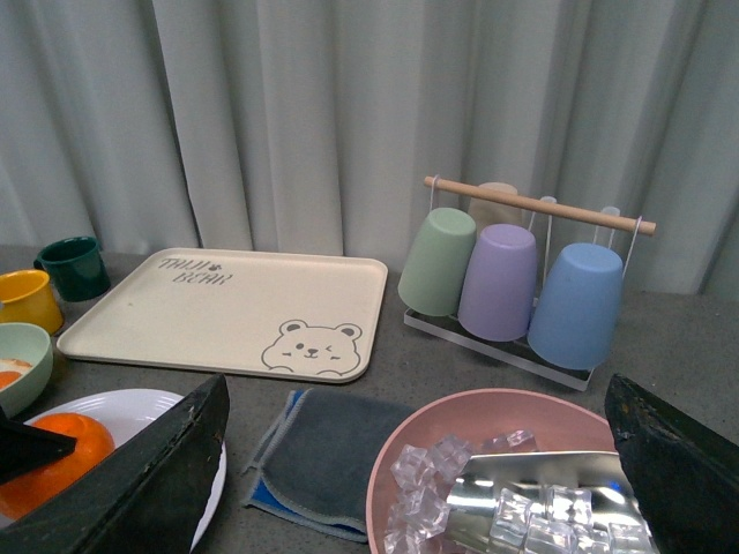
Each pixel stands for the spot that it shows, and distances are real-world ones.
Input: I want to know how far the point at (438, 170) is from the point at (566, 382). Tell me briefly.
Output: The distance is about 31.8 cm.
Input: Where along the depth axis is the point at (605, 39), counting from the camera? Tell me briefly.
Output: I'd say 55.6 cm.
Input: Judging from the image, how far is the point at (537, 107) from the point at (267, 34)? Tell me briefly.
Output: 34.0 cm or so.
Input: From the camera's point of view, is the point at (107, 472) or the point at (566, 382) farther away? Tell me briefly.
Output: It would be the point at (566, 382).
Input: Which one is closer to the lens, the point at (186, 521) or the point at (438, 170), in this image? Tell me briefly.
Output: The point at (186, 521) is closer.
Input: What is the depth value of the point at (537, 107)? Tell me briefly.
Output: About 56.8 cm.
